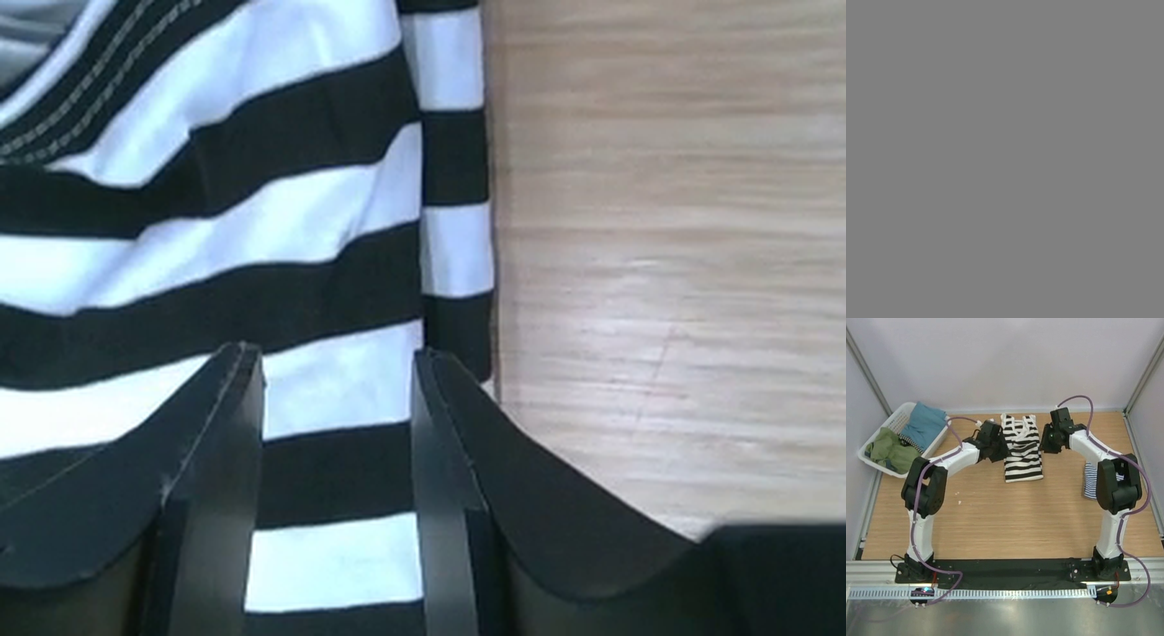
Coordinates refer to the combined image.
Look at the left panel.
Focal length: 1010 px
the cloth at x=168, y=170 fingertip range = 8 centimetres
